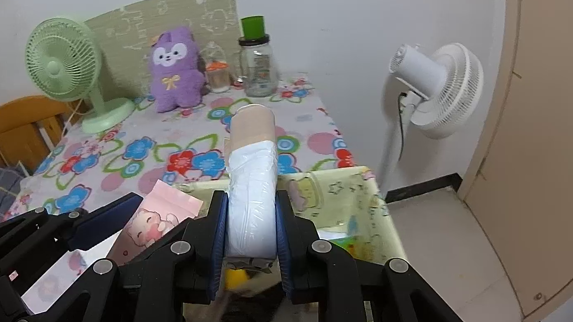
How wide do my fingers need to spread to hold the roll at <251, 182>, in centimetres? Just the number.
2.3
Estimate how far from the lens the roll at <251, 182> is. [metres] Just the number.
0.116
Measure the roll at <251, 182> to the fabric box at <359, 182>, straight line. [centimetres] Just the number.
15.1
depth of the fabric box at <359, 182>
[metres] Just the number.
0.224
